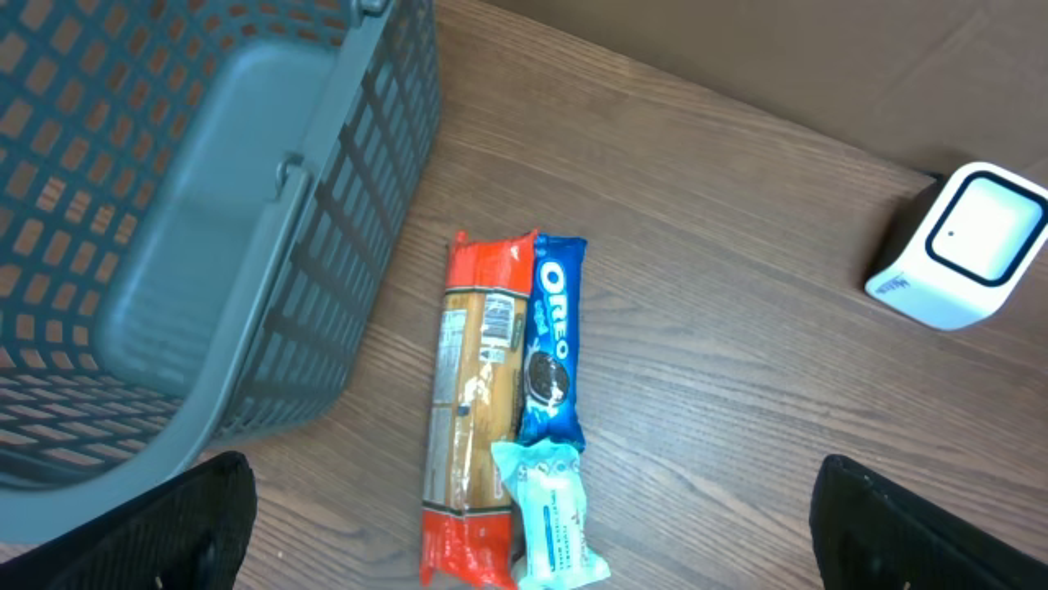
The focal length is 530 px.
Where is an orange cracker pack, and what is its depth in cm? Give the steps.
Position in the image: (475, 412)
Edges: (433, 405), (518, 410)
Apparent size = √((518 − 433)² + (410 − 405)²) = 85 px
True size ≈ 7.2 cm
Distance = focal length × true size / apparent size = 530 × 7.2 / 85 = 44.9 cm
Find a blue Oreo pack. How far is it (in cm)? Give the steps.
Position in the image: (551, 335)
Edges: (551, 438), (563, 238)
Apparent size = √((563 − 551)² + (438 − 238)²) = 200 px
True size ≈ 17.8 cm
Distance = focal length × true size / apparent size = 530 × 17.8 / 200 = 47.2 cm
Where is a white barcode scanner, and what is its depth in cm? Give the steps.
Position in the image: (966, 236)
Edges: (920, 319), (1003, 171)
Apparent size = √((1003 − 920)² + (319 − 171)²) = 170 px
True size ≈ 13.9 cm
Distance = focal length × true size / apparent size = 530 × 13.9 / 170 = 43.3 cm
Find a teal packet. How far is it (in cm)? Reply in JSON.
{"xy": [559, 566], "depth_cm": 41.0}
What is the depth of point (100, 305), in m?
0.466
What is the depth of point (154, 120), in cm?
47.8
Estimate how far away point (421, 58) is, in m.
0.380
